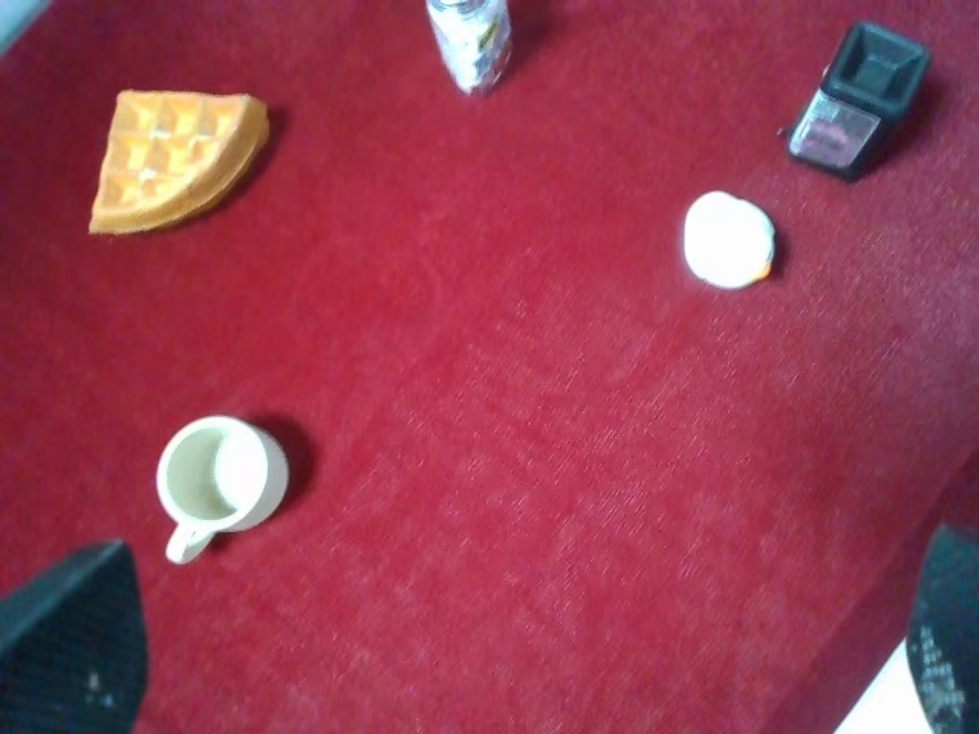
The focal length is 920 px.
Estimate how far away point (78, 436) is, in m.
0.509
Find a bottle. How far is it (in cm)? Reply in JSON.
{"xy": [470, 29], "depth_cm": 46.2}
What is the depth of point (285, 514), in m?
0.491
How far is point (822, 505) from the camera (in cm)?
46.7
